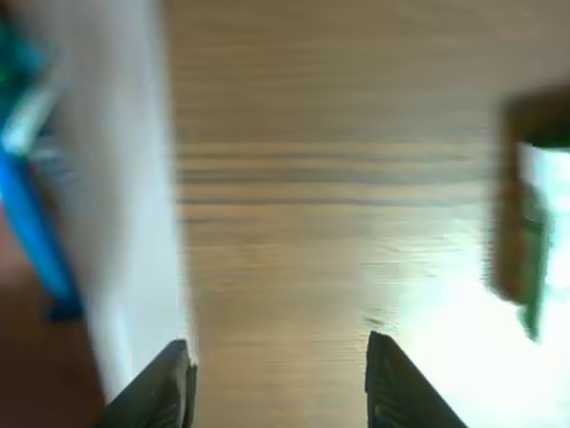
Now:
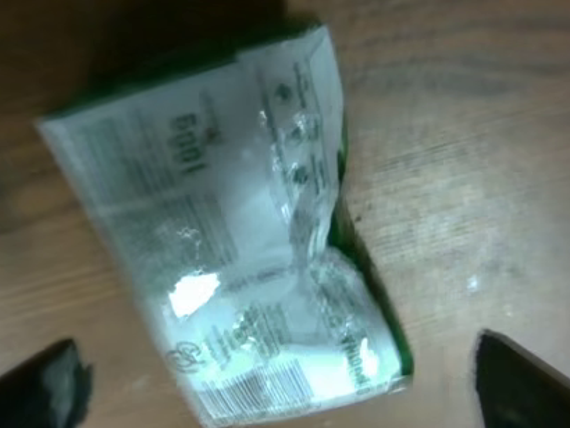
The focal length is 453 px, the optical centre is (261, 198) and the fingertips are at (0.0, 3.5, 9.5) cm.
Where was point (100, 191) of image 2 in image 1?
out of view
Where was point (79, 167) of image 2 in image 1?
[565, 177]
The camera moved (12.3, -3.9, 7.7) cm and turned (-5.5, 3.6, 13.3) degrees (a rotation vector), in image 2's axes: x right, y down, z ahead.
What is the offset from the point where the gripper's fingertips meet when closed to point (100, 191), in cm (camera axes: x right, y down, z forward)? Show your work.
Same point in image 1: out of view, so can't triangulate
Depth by eye ≈ 8.4 cm
Right of the camera = (x − centre x) × depth ÷ focal length = (100 − 261) × 8.4 ÷ 453 = -3.0 cm
Down from the camera = (y − centre y) × depth ÷ focal length = (191 − 198) × 8.4 ÷ 453 = -0.1 cm
Offset = (right, down, depth) − fingertips = (-3.0, -0.1, 8.4) − (0.0, 3.5, 9.5) = (-3.0, -3.6, -1.1) cm
Between the fingers? no
